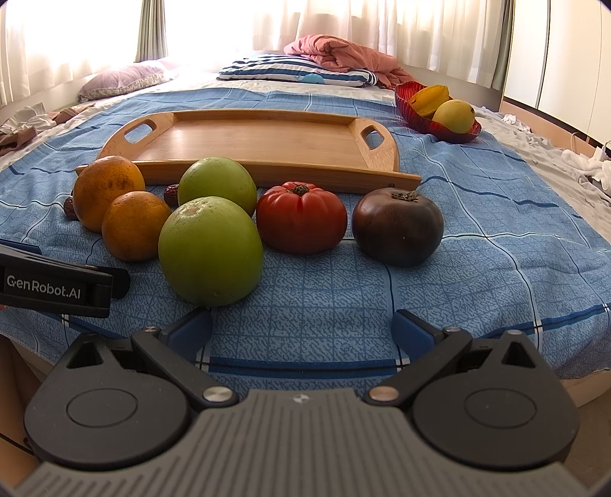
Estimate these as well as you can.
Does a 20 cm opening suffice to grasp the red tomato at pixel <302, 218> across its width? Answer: yes
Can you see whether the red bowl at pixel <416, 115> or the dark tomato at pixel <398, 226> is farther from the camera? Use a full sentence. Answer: Comparing the red bowl at pixel <416, 115> with the dark tomato at pixel <398, 226>, the object at greater depth is the red bowl.
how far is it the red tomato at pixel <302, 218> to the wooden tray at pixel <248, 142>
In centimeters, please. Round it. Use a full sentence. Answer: Going straight from the red tomato at pixel <302, 218> to the wooden tray at pixel <248, 142> covers 23 cm.
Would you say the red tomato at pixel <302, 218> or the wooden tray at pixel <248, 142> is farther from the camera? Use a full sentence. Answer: Between the red tomato at pixel <302, 218> and the wooden tray at pixel <248, 142>, the more distant from the lens is the wooden tray.
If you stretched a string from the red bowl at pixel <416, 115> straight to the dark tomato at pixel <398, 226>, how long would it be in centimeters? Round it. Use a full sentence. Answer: Measured point to point, the red bowl at pixel <416, 115> and the dark tomato at pixel <398, 226> are 46 cm apart.
